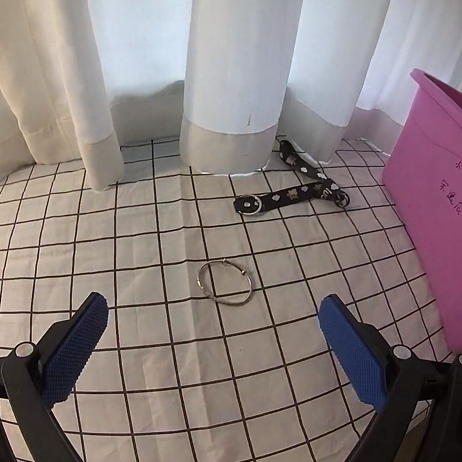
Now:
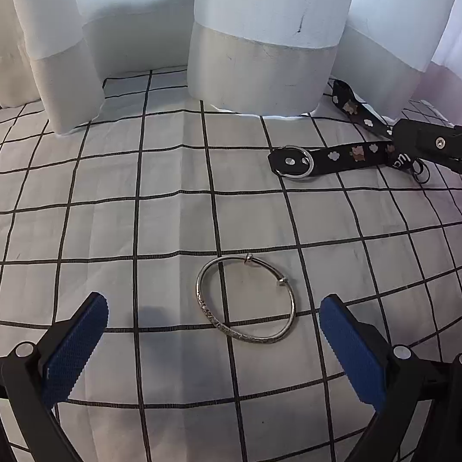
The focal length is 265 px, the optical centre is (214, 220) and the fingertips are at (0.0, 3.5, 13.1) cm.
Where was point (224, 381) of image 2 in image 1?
[216, 326]
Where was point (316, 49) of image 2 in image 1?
[260, 132]
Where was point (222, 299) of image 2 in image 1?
[211, 283]
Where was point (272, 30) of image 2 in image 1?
[232, 125]
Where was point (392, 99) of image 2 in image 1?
[324, 147]
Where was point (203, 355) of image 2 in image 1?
[204, 312]
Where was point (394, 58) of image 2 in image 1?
[322, 119]
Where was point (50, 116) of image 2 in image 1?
[91, 179]
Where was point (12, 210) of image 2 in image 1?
[72, 242]
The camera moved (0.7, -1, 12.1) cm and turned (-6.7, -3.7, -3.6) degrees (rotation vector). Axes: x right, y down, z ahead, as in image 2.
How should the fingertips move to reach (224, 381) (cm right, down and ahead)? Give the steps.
Same point in image 1: (216, 326)
Lens distortion: too large to triangulate
Depth by eye: about 11.2 cm
Right of the camera: about 0.5 cm
Down from the camera: about 7.8 cm
From the fingertips = (right, down, depth) - fingertips = (0.5, 7.8, 11.2) - (0.0, 3.5, 13.1) = (0.5, 4.3, -1.9) cm
Between the fingers? no
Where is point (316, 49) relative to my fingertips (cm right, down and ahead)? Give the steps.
Same point in image 1: (260, 132)
Lens distortion: too large to triangulate
Depth by eye: about 14.7 cm
Right of the camera: about 7.1 cm
Down from the camera: about -11.9 cm
From the fingertips = (right, down, depth) - fingertips = (7.1, -11.9, 14.7) - (0.0, 3.5, 13.1) = (7.1, -15.4, 1.6) cm
Between the fingers? no
